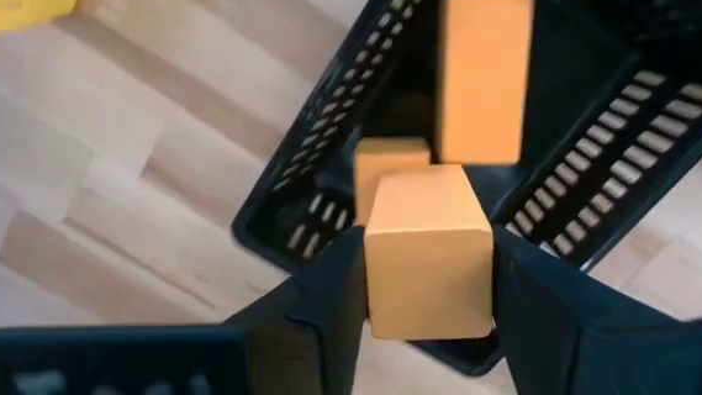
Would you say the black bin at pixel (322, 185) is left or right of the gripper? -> Left
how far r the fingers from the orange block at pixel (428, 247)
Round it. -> 0.02 m
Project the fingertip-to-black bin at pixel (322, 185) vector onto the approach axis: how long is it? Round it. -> 0.08 m
